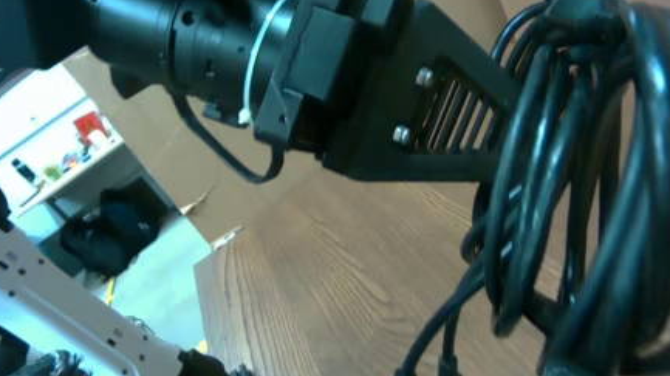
* **estimated depth of the spot at pixel (370, 228):** 31 in.
* **3D distance between the spot at pixel (615, 270) and the red-and-white box near (87, 127):** 157 in.
* **farther object (the spot at pixel (225, 331) | the red-and-white box near (87, 127)):** The red-and-white box near (87, 127).
